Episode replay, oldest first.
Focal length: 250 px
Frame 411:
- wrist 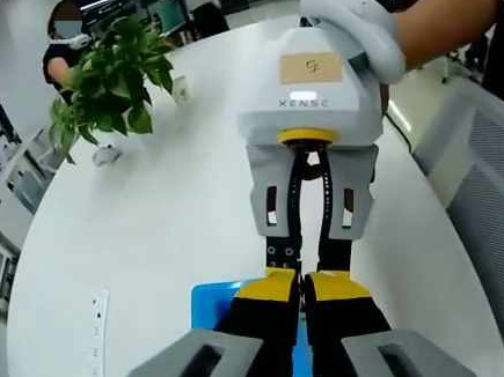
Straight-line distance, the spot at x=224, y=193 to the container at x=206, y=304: 20.3 centimetres.
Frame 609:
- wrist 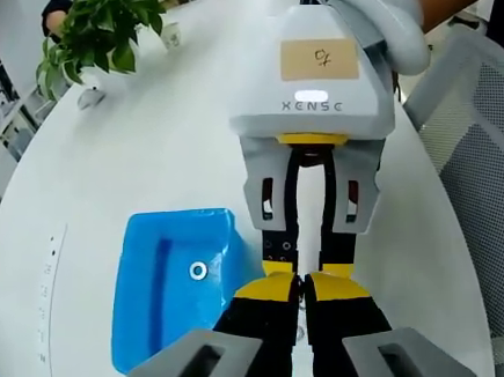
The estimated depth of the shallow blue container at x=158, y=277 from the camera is 24.8 centimetres.
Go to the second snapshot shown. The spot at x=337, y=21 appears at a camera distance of 6.6 centimetres.
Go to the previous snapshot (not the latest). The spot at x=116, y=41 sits 43.7 centimetres from the camera.
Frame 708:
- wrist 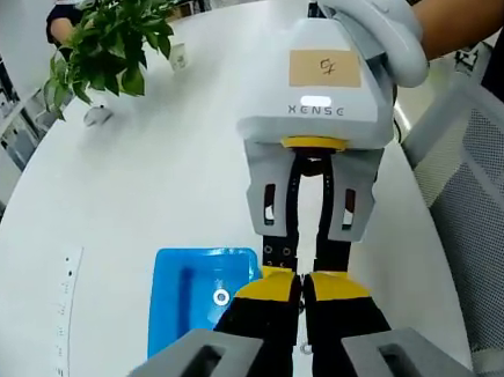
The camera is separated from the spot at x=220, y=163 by 40.6 centimetres.
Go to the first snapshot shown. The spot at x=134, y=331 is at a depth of 30.4 centimetres.
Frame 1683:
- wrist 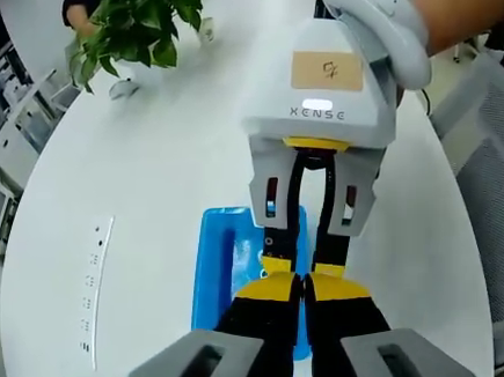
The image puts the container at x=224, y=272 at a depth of 29.6 centimetres.
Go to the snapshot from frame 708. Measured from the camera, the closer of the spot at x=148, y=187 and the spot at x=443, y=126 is the spot at x=443, y=126.
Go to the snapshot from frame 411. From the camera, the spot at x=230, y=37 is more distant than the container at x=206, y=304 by 94.7 centimetres.
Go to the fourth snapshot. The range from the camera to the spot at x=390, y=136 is 8.1 centimetres.
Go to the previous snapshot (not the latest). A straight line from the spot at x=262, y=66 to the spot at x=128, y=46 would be 47.0 centimetres long.
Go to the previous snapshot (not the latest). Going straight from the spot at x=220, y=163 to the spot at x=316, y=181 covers 16.0 centimetres.
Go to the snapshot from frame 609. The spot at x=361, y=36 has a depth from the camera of 6.7 centimetres.
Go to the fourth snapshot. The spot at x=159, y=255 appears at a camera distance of 33.7 centimetres.
